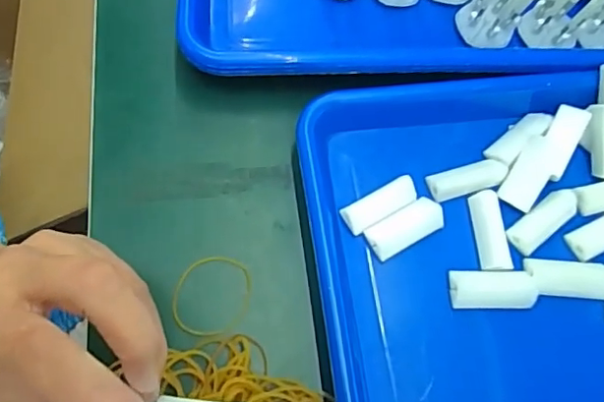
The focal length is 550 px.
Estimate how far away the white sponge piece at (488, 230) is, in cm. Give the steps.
Edges: (480, 191), (497, 271)
Actual size ≈ 5.0 cm
Size in the image = √((497 − 480)² + (271 − 191)²) = 82 px
Depth = focal length × actual size / size in the image = 550 × 5.0 / 82 = 33.5 cm
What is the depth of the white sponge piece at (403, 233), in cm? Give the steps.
Edges: (370, 249), (440, 206)
Actual size ≈ 5.0 cm
Size in the image = √((440 − 370)² + (249 − 206)²) = 82 px
Depth = focal length × actual size / size in the image = 550 × 5.0 / 82 = 33.5 cm
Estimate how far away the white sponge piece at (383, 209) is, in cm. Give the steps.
Edges: (346, 225), (414, 183)
Actual size ≈ 4.9 cm
Size in the image = √((414 − 346)² + (225 − 183)²) = 80 px
Depth = focal length × actual size / size in the image = 550 × 4.9 / 80 = 33.7 cm
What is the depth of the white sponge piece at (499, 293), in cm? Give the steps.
Edges: (448, 290), (538, 290)
Actual size ≈ 5.2 cm
Size in the image = 538 − 448 = 90 px
Depth = focal length × actual size / size in the image = 550 × 5.2 / 90 = 31.8 cm
